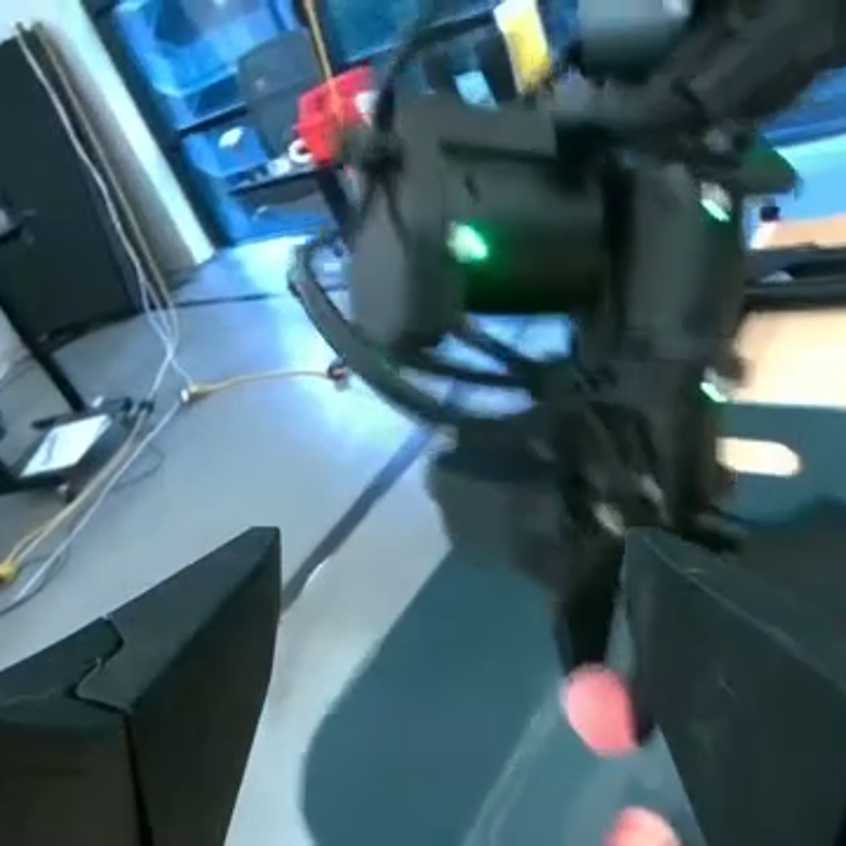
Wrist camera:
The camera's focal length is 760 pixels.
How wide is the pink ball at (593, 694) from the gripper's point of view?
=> about 2.5 centimeters
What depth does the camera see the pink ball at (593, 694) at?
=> about 29.1 centimeters
